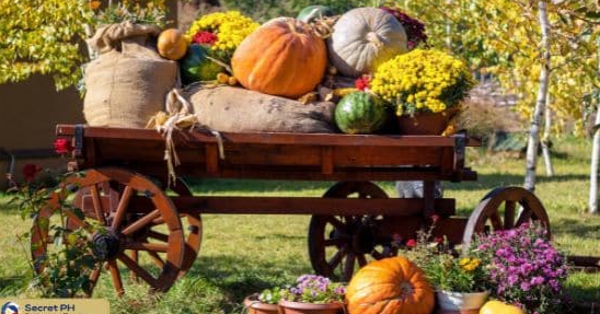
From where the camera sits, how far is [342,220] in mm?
7723

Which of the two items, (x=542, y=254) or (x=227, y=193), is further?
(x=227, y=193)

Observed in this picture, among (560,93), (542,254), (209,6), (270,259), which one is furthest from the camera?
(209,6)

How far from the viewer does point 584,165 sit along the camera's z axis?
21813mm

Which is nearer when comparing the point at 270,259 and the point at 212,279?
the point at 212,279

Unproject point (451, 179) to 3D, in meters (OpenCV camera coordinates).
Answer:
(1.01, 0.15, 6.71)

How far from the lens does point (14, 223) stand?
1137cm

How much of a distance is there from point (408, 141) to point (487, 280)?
97cm

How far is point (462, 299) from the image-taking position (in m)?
5.90

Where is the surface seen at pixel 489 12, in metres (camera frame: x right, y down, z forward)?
(2.11, -1.61, 11.25)

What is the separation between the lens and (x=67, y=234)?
18.0 feet

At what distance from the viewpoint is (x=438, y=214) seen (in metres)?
6.97

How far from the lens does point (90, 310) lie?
17.5ft

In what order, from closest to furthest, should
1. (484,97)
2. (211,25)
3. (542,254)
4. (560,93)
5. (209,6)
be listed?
(542,254), (211,25), (560,93), (209,6), (484,97)

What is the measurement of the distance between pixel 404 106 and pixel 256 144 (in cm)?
95

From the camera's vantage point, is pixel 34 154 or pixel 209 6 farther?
pixel 209 6

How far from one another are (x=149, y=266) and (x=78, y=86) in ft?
7.15

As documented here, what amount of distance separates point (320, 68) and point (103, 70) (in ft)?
4.52

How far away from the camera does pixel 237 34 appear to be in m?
6.85

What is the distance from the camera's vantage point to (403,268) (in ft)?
19.3

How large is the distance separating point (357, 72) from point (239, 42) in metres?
0.84

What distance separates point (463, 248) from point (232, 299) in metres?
1.59

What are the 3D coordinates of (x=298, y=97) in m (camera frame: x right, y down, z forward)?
(-0.01, -0.38, 6.43)
